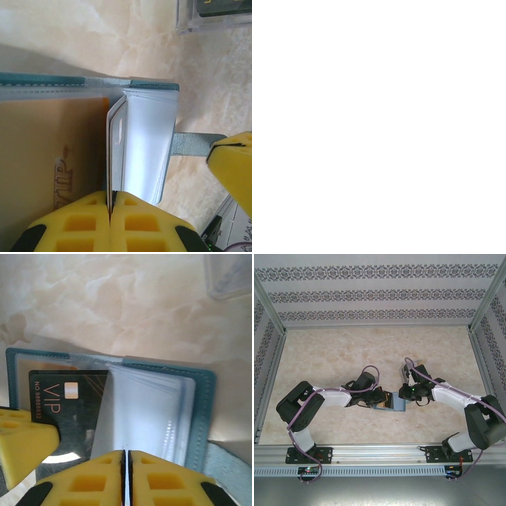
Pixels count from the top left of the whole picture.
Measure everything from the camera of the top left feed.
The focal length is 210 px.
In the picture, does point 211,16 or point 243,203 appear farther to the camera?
point 211,16

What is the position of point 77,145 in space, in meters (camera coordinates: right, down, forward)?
(-0.023, 0.009, 0.095)

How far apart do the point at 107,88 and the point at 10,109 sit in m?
0.053

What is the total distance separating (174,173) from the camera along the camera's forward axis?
0.689 feet

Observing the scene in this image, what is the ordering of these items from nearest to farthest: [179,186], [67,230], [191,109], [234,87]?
[67,230] → [191,109] → [179,186] → [234,87]

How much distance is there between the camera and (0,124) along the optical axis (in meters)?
0.065

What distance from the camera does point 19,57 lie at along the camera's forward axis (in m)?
0.073

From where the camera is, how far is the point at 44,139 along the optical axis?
8.0 cm

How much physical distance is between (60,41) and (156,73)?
0.078 meters

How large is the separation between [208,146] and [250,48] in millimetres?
239

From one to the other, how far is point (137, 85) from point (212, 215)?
0.369 meters

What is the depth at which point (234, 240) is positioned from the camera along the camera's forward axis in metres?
0.617

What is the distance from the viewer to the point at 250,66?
35.3 cm

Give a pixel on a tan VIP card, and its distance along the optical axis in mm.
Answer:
[44, 168], 82 mm

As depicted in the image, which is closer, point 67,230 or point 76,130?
point 67,230

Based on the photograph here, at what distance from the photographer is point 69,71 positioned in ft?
0.298

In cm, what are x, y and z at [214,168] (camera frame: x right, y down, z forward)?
(5.1, 2.5, 12.3)

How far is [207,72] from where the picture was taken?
8.53 inches
